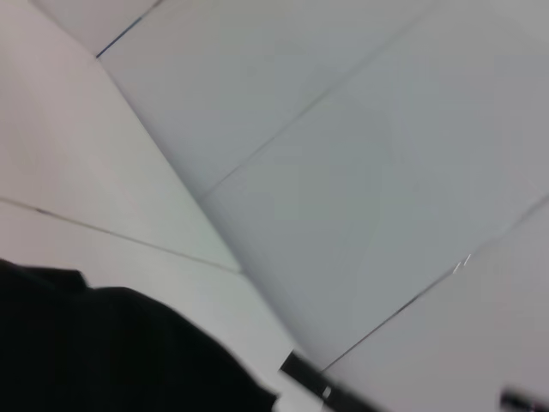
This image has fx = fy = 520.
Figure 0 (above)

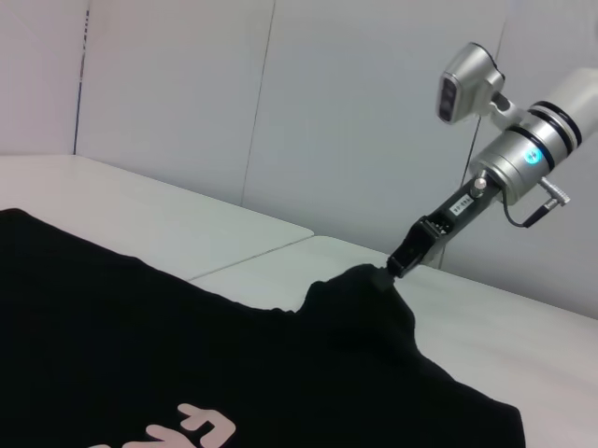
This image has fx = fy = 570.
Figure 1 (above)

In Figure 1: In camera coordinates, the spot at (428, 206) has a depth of 89.6 centimeters.
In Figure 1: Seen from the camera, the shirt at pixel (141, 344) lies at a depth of 47.8 centimeters.
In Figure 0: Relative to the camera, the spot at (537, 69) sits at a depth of 81.2 centimeters.
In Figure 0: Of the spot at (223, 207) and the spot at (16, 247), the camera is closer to the spot at (16, 247).
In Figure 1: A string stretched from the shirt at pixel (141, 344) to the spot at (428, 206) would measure 55.4 centimeters.
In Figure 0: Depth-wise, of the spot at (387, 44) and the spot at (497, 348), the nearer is the spot at (497, 348).
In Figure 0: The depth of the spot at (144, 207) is 67.2 centimeters.
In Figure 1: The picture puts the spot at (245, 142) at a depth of 101.0 centimeters.
